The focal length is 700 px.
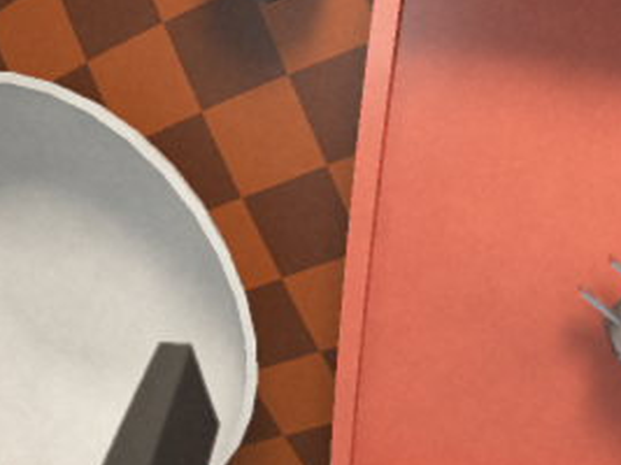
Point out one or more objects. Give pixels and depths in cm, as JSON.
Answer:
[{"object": "bowl", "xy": [38, 275], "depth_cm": 24.3}]

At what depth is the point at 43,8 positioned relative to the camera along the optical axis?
0.21m

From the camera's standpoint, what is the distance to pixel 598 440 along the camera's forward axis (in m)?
0.23

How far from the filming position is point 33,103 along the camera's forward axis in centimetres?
20.0

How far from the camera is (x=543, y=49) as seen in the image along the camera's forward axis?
182 mm

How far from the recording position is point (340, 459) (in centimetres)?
22.3
